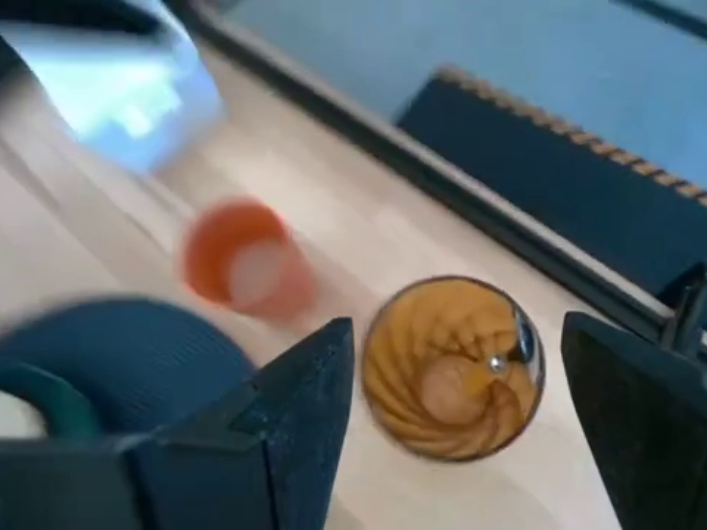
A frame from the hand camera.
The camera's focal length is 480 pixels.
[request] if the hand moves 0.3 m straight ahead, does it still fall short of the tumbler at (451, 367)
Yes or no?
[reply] No.
